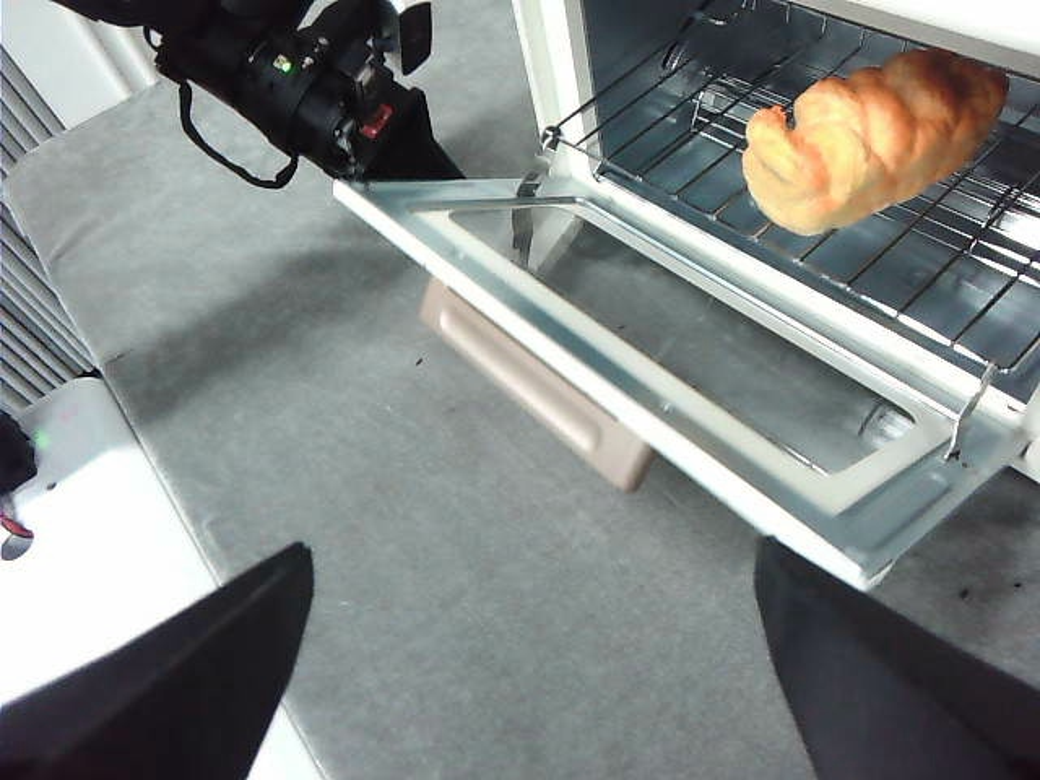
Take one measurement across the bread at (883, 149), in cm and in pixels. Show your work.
Physical size ≈ 5.8 cm
Endpoints: (850, 73), (905, 200)
Size in the image = sqrt((905 - 850)^2 + (200 - 73)^2) = 138 px
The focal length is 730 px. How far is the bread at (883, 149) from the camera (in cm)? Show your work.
Depth = focal length * physical size / size in the image = 730 * 5.8 / 138 = 30.7 cm
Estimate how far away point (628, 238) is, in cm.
45.4
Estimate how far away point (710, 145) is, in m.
0.468
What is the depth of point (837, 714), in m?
0.095
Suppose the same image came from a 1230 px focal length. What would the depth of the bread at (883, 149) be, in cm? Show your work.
Depth = focal length * physical size / size in the image = 1230 * 5.8 / 138 = 51.7 cm
